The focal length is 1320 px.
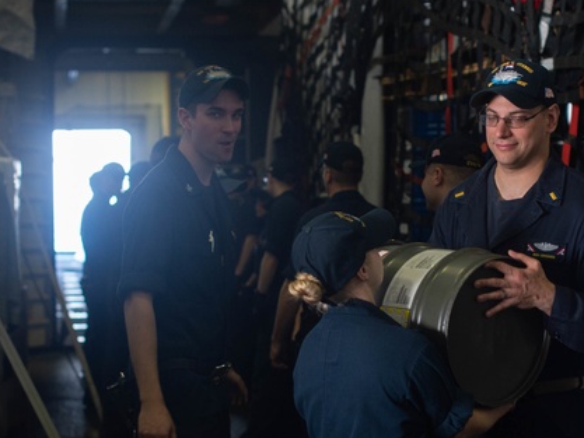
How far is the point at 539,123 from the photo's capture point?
3859 millimetres

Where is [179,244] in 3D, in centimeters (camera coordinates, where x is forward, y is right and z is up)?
(423, -35, -8)

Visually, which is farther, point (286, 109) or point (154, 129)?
point (154, 129)

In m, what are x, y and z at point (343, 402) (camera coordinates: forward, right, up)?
(3.23, 0.13, -0.45)

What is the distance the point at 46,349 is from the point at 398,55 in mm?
8365

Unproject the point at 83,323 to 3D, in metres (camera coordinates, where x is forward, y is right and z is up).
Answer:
(16.08, -2.51, -1.27)

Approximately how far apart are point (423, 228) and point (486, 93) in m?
3.46

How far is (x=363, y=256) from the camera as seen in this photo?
332 centimetres

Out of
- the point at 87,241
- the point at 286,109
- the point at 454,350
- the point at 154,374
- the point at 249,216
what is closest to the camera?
the point at 454,350

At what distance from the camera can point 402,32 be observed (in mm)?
7895

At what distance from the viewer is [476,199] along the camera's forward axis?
4.04 meters

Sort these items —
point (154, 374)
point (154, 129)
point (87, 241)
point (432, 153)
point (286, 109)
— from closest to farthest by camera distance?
point (154, 374) < point (432, 153) < point (87, 241) < point (286, 109) < point (154, 129)

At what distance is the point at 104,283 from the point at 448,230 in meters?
2.35

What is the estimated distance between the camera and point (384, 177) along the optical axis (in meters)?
8.90

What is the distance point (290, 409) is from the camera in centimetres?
897

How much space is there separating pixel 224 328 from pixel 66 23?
1232cm

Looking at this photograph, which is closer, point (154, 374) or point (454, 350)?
point (454, 350)

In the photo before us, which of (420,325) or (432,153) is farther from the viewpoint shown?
(432,153)

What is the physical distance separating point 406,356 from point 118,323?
155 cm

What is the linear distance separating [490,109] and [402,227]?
159 inches

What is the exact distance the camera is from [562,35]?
5316 mm

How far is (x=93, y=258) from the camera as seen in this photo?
7.82 metres

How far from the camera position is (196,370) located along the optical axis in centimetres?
421
